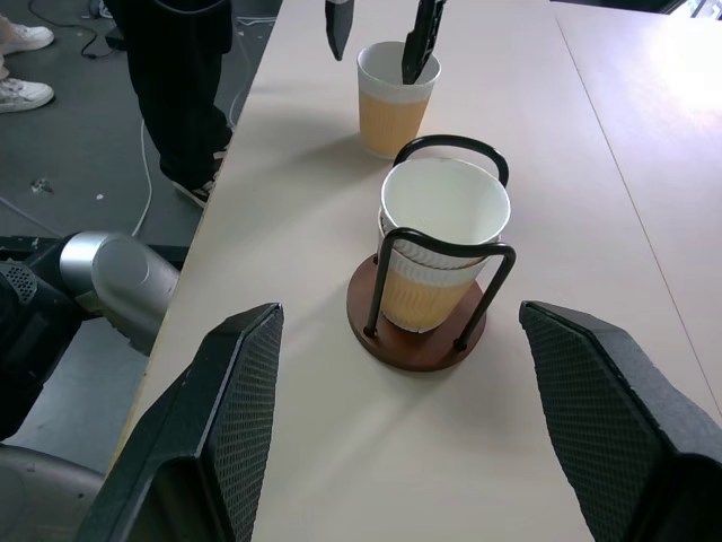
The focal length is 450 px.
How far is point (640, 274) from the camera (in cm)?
37.6
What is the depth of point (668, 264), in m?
0.384
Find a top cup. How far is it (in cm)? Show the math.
Position in the image: (392, 106)
Opposite edges: (358, 87), (423, 111)
Size in the image = sqrt((423 - 358)^2 + (111 - 87)^2) = 69 px
Actual size: about 6.0 cm
Depth = focal length * actual size / size in the image = 450 * 6.0 / 69 = 39.1 cm
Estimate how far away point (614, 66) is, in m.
0.567
